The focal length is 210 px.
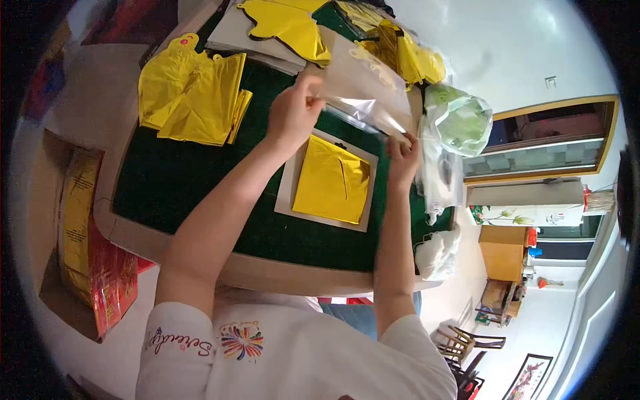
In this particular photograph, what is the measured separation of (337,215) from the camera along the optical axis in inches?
14.40

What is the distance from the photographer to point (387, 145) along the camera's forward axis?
0.389 m

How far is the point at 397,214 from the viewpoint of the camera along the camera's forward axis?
1.181 feet

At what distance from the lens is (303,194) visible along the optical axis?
1.121 ft

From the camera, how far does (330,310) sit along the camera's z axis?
57.9 centimetres

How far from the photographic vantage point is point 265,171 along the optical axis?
0.248 m

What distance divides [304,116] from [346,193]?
169mm

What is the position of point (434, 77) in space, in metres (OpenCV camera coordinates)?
(0.378, -0.404, 0.523)

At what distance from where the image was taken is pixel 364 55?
1.438ft

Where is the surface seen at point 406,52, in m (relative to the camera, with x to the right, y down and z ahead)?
(0.252, -0.434, 0.460)

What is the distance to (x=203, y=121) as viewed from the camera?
0.251 meters

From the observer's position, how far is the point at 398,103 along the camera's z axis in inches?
18.02

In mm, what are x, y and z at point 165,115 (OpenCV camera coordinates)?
(-234, -123, 222)
